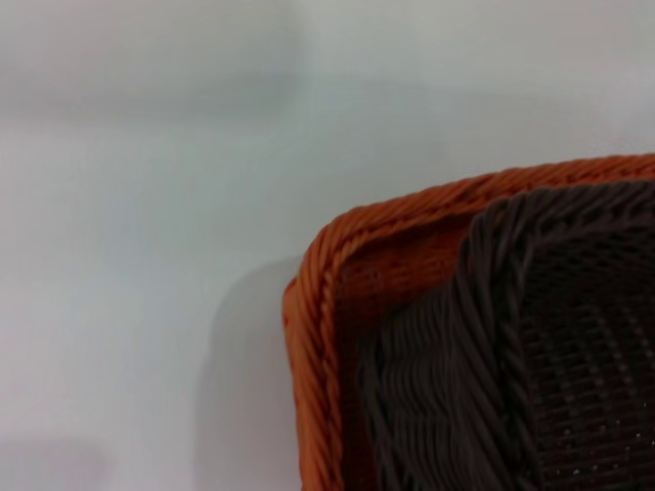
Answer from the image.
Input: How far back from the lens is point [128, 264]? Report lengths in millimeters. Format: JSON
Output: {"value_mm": 290}
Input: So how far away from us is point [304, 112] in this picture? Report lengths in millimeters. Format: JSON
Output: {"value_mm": 327}
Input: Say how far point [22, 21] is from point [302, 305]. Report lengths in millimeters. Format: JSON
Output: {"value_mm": 172}
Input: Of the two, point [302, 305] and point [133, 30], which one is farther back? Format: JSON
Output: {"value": "point [133, 30]"}
